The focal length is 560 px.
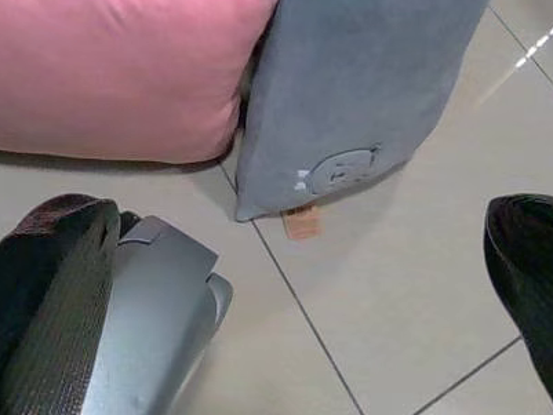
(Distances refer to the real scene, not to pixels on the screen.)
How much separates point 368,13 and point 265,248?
28.3cm

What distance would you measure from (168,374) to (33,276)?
0.532 ft

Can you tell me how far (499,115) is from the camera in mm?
815

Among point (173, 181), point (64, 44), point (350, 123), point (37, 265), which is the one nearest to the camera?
point (37, 265)

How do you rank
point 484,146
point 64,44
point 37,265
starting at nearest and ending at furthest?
1. point 37,265
2. point 64,44
3. point 484,146

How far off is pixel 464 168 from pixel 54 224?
73.2cm

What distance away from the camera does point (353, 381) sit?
600mm

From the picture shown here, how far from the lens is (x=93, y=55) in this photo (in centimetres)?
44.8

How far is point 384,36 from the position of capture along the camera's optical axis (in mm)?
456

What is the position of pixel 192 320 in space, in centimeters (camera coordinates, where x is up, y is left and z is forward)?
(-4.7, 3.6, 23.9)

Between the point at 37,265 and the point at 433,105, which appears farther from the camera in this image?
the point at 433,105

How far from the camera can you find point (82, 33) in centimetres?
43.2

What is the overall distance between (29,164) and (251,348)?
0.295m

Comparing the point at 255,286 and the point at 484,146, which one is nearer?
the point at 255,286

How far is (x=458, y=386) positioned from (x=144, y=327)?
0.511 metres

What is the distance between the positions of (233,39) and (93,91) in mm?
131

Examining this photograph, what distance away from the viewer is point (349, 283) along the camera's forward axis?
25.23 inches

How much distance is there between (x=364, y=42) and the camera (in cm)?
45.9

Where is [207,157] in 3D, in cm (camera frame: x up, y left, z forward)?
(5.4, 7.6, 60.6)

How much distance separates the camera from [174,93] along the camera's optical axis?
0.495m

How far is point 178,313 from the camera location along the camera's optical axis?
0.236 m

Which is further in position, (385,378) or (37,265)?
(385,378)

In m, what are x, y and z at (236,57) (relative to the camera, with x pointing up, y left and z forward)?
(0.132, 0.036, 0.482)
